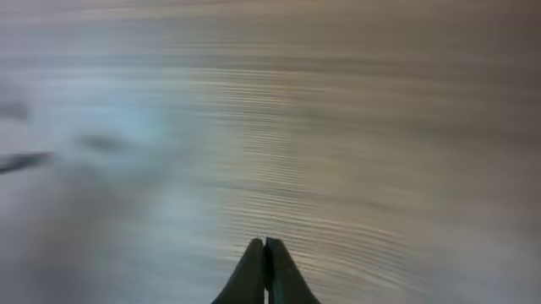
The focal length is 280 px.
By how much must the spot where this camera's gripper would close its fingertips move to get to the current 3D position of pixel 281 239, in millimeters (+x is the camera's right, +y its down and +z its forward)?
(10, 29, 103)

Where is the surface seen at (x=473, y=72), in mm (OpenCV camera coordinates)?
(150, -58, 198)

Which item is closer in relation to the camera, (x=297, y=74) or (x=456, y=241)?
(x=456, y=241)

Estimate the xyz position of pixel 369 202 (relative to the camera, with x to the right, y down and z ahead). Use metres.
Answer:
(0.072, 0.036, 0.192)

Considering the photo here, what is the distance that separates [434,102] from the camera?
7.82 inches

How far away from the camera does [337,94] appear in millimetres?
214

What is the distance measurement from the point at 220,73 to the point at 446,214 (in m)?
0.203

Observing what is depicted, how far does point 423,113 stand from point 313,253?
0.128m

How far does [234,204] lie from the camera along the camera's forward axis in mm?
210

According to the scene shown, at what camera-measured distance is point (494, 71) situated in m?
0.195

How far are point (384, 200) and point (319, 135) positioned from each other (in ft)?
0.214

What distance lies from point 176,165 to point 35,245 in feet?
0.473

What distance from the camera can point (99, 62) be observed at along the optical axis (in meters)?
0.269

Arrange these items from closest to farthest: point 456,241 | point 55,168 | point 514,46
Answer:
point 456,241
point 514,46
point 55,168

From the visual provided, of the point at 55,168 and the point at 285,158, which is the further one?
the point at 55,168

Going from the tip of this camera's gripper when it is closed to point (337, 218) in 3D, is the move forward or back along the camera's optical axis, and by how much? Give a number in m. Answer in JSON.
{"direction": "forward", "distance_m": 0.099}

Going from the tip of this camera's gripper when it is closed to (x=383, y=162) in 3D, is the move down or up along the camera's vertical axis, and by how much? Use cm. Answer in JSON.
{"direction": "up", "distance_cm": 2.7}

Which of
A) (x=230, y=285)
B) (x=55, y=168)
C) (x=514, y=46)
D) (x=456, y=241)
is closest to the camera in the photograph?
(x=230, y=285)

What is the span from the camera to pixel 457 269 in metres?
0.172

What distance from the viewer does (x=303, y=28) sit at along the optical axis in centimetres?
23.3

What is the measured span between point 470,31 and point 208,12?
0.718ft

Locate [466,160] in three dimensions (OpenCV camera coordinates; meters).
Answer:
(0.136, 0.007, 0.186)

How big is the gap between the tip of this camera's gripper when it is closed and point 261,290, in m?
0.029

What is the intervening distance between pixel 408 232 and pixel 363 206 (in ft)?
0.107

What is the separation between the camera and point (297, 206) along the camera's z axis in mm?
201

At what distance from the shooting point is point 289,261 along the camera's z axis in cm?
7.5
